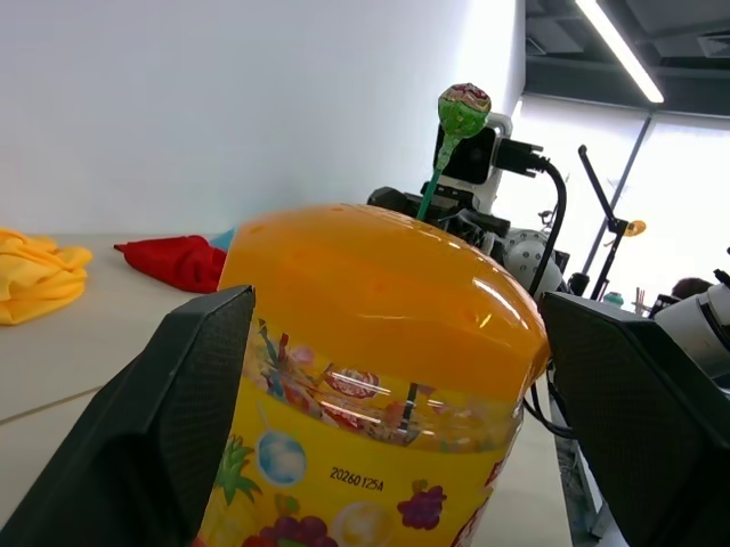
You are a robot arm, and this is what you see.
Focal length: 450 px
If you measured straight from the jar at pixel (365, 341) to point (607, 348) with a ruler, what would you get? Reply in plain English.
distance from the jar at pixel (365, 341) to point (607, 348) is roughly 6.9 cm
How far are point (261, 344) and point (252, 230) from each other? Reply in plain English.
Going straight from point (261, 344) to point (252, 230) covers 4.1 cm.
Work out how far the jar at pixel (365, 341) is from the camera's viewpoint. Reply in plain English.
The range from the camera to the jar at pixel (365, 341) is 13.1 cm.
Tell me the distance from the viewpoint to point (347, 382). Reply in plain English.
Seen from the camera, point (347, 382) lies at a depth of 13.5 cm.
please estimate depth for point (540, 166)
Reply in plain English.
As far as I can tell, point (540, 166) is 30.2 cm from the camera.
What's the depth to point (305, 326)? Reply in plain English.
Point (305, 326) lies at roughly 13.6 cm from the camera.
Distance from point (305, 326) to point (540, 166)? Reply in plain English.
The segment joining point (540, 166) and point (305, 326) has a length of 23.2 cm.
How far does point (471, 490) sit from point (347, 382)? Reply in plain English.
In the real scene, point (347, 382) and point (471, 490) are separated by 6.2 cm, point to point.
